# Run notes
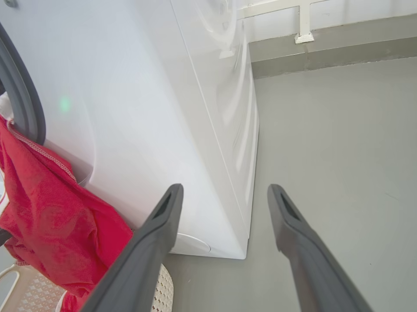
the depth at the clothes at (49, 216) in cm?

In camera coordinates, the clothes at (49, 216) have a depth of 25.2cm.

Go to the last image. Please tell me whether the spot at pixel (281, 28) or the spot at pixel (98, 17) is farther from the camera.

Checking the spot at pixel (281, 28) against the spot at pixel (98, 17), the farther from the camera turns out to be the spot at pixel (281, 28).

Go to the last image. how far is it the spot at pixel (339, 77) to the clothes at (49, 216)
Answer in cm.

Taking depth into account, the spot at pixel (339, 77) and the clothes at (49, 216) are 89.6cm apart.

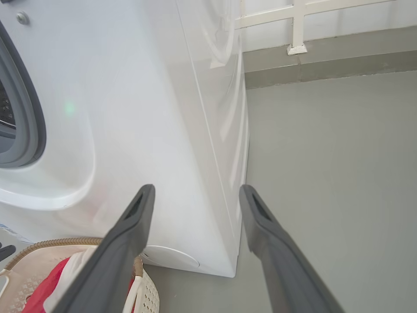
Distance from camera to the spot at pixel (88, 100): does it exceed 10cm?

Yes

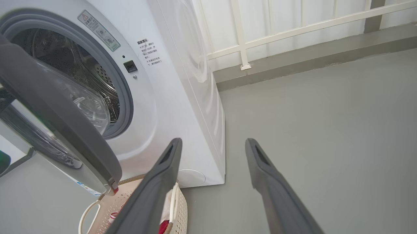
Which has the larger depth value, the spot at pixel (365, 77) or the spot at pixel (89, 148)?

Between the spot at pixel (365, 77) and the spot at pixel (89, 148), the greater distance from the camera belongs to the spot at pixel (365, 77).

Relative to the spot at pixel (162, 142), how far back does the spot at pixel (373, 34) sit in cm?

Relative to the spot at pixel (162, 142), the spot at pixel (373, 34) is further back by 51.8cm.

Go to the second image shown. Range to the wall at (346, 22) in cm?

The distance between the lens and the wall at (346, 22) is 91.5cm.

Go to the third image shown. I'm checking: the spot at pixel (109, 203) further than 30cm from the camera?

Yes

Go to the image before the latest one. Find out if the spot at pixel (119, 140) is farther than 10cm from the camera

Yes

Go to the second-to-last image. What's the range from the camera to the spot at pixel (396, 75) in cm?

The distance from the camera to the spot at pixel (396, 75) comes out to 75.9cm.

